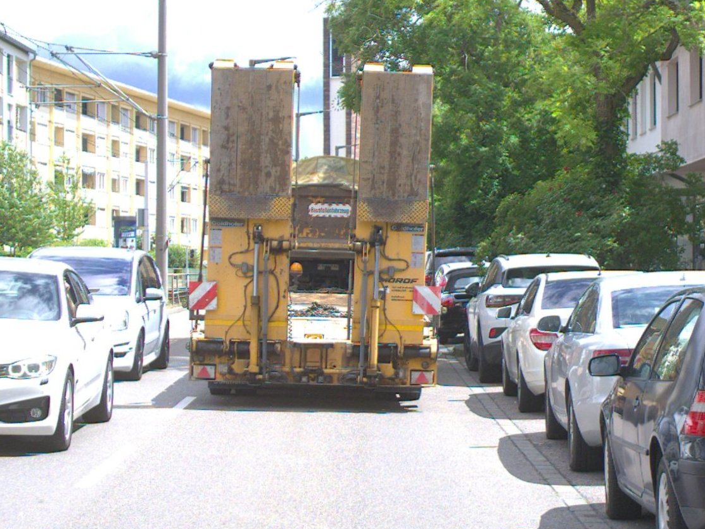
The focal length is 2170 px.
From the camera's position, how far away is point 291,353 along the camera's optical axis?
71.3ft

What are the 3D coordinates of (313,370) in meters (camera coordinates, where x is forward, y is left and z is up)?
(21.74, 0.39, -1.06)

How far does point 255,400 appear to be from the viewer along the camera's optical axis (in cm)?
2339

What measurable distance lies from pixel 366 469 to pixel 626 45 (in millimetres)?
19135

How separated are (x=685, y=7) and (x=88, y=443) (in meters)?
17.2

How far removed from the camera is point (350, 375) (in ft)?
71.2

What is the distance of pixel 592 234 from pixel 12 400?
59.7 feet

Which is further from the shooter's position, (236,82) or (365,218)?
(365,218)

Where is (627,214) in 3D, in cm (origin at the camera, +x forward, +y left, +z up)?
(3373, -427, 77)

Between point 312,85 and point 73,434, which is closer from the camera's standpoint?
point 73,434

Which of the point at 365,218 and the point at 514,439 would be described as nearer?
the point at 514,439

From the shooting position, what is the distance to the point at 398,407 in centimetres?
2315

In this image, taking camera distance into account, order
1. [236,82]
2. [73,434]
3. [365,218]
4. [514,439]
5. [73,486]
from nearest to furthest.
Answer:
[73,486] < [73,434] < [514,439] < [236,82] < [365,218]

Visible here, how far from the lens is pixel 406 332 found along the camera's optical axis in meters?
21.7

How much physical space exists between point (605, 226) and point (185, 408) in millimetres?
12839

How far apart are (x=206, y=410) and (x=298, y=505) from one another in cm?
819

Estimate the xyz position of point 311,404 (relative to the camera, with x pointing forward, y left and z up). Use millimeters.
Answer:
(23268, 445, -1492)

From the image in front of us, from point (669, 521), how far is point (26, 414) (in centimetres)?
656

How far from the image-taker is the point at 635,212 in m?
33.0

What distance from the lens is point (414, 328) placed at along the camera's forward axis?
71.1 feet

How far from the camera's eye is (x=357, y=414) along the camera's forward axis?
21.9m

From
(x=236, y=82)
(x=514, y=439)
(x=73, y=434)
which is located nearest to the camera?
(x=73, y=434)

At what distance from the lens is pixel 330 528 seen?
12.8 meters
